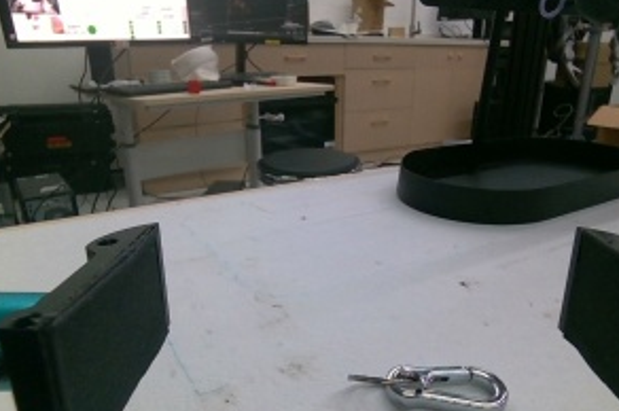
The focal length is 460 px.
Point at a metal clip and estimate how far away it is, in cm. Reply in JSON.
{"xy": [446, 386], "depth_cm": 19.7}
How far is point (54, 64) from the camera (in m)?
2.520
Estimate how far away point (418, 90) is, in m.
3.071
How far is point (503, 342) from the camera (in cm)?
22.6
